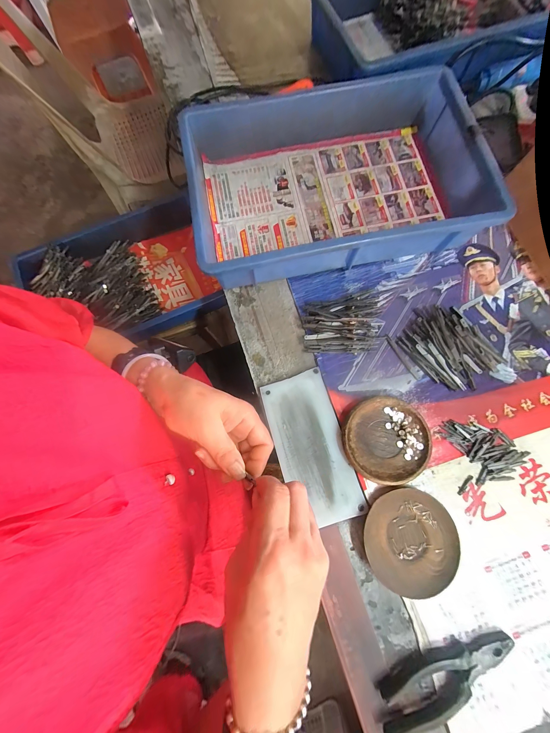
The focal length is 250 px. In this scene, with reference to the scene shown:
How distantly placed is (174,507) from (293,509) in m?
0.120

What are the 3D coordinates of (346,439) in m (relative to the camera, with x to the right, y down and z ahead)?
(0.096, 0.097, 0.332)

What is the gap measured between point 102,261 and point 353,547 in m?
0.748

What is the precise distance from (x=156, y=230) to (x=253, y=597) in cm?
73.8

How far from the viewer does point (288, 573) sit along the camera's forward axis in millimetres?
159

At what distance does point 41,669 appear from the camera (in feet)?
0.427

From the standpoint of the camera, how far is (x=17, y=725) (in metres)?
0.120

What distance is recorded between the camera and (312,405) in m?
0.355

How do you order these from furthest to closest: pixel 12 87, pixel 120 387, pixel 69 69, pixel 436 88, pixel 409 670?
pixel 12 87
pixel 69 69
pixel 436 88
pixel 409 670
pixel 120 387

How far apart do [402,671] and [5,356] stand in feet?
1.652

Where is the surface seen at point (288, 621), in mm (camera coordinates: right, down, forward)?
(9, 159, 156)

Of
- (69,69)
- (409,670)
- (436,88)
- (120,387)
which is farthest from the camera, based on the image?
(69,69)

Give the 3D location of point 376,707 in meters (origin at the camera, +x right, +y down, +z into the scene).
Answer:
(0.115, 0.385, 0.282)

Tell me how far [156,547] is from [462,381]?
1.352 feet

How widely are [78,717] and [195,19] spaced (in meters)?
1.075

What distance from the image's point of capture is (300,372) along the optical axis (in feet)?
1.211

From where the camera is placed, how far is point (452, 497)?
13.06 inches

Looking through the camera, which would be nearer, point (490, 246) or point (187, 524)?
point (187, 524)

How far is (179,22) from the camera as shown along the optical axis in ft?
1.922

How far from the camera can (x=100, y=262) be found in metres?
0.588

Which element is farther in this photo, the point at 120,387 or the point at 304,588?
the point at 120,387

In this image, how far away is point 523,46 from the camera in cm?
42.5

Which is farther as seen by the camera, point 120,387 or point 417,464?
point 417,464
